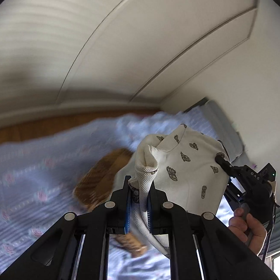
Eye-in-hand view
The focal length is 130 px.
Question: Give the 3D distance separating the woven brown basket at (97, 181) and the small cream garment at (185, 172).
Answer: Roughly 14.5 cm

Question: Q: distance between the grey headboard at (222, 121) and the point at (49, 208)?
Answer: Roughly 195.1 cm

Question: distance from camera to the grey headboard at (222, 121)?
Answer: Roughly 156.9 cm

Question: Which sits further from the lens, the small cream garment at (185, 172) or the woven brown basket at (97, 181)?
Answer: The woven brown basket

Question: Please tell me the depth of the point at (215, 130) as seen from the camera.
Answer: Roughly 154.9 cm

Question: the point at (144, 228) further from lens than the point at (92, 64)
Answer: No

Question: What's the z-distance of the point at (187, 94) from the camera?
Answer: Roughly 198.1 cm

Question: Report the depth value at the point at (49, 208).
Answer: Roughly 15.3 cm

